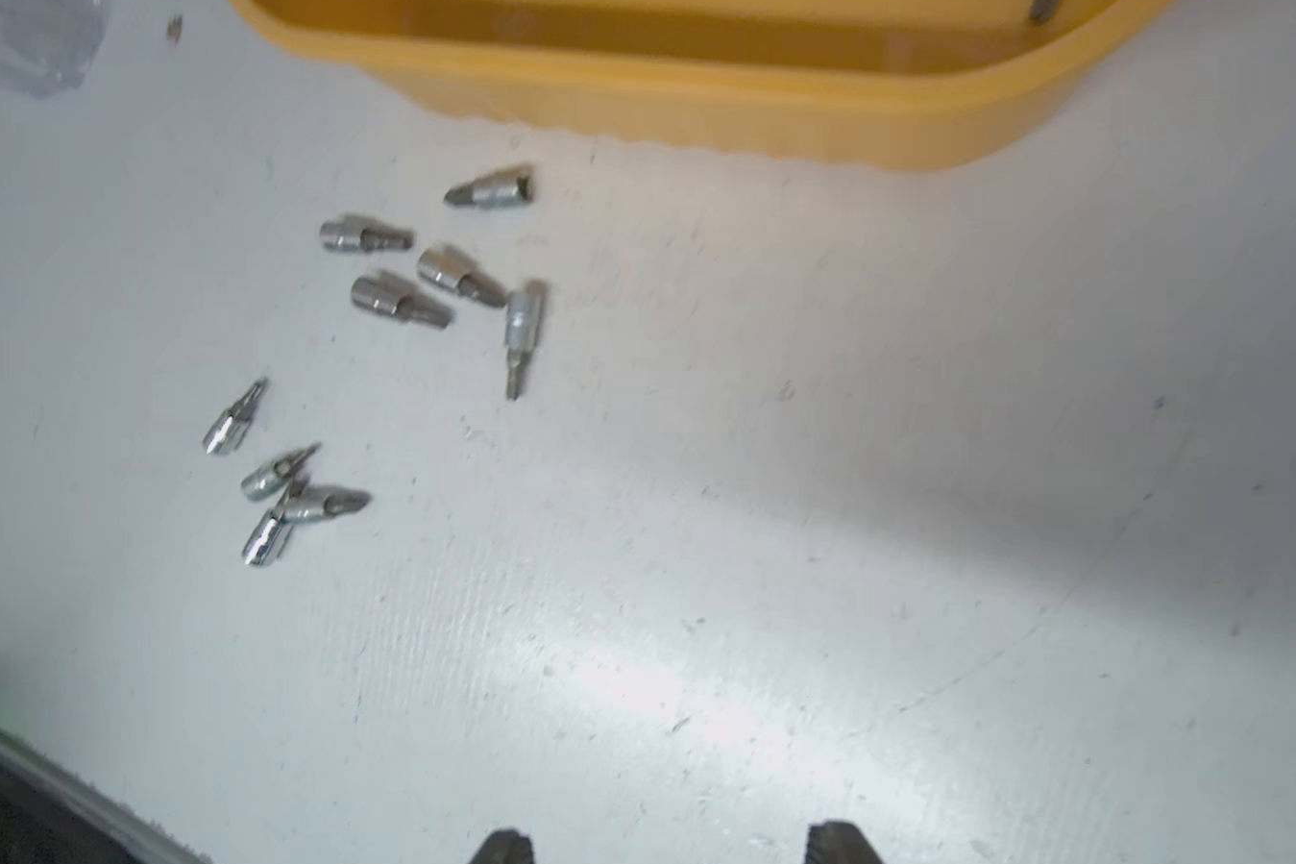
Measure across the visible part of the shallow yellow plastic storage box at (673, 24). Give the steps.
Physical size ≈ 19.1 cm
Endpoints: (251, 24), (1145, 24)
Size in pixels = 1145 − 251 = 894 px
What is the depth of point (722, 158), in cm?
19.4
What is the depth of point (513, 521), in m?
0.22
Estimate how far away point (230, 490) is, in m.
0.26
